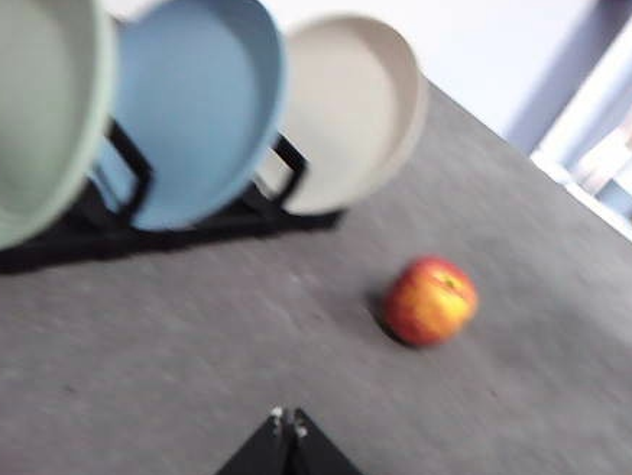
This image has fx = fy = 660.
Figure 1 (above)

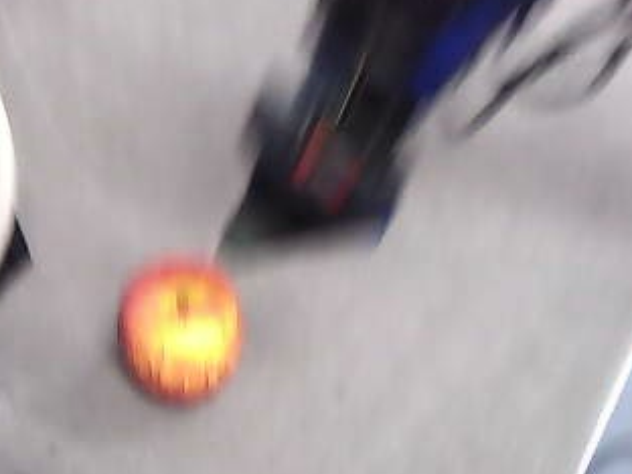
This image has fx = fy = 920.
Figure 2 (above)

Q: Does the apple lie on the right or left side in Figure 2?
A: left
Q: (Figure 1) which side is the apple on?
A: right
